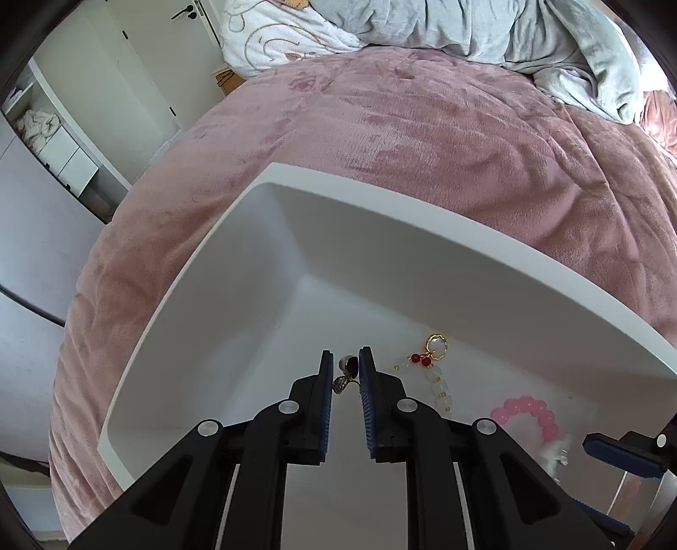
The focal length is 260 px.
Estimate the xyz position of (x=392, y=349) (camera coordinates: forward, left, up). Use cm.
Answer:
(17.1, -3.4, -3.8)

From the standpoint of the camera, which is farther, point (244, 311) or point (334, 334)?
point (334, 334)

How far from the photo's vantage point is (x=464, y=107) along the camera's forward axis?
11.18 inches

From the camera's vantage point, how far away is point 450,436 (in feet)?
0.221

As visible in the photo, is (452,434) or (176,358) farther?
(176,358)

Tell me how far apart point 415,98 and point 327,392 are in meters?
0.405

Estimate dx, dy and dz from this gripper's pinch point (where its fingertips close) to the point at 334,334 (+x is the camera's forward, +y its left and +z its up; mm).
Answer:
(51, 5, 5)

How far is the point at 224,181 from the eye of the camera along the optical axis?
0.252 meters

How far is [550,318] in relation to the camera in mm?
89

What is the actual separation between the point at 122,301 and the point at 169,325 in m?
0.171

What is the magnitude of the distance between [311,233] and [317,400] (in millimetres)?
90

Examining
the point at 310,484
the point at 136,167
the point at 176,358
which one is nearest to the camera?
the point at 176,358

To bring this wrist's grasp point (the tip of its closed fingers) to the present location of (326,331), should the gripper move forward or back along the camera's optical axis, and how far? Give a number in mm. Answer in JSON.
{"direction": "forward", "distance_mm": 52}

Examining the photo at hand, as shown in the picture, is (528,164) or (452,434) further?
(528,164)

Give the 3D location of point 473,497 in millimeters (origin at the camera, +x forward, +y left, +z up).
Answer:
(49, -37, -58)

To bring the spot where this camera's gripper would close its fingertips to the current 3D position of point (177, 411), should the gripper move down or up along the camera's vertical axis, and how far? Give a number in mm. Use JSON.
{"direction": "down", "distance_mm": 33}

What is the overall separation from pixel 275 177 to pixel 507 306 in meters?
0.127

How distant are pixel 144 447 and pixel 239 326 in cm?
9.5

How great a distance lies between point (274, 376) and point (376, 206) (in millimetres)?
135

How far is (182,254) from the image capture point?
8.50 inches

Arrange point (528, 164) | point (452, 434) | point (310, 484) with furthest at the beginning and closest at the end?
point (528, 164)
point (310, 484)
point (452, 434)

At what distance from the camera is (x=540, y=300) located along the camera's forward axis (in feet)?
0.277

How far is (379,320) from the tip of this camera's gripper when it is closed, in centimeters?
5.8

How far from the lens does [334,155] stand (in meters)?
0.254

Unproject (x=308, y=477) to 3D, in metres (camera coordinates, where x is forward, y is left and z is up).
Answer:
(0.142, 0.022, -0.124)

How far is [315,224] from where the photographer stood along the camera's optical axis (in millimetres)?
132

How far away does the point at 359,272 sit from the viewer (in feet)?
0.514
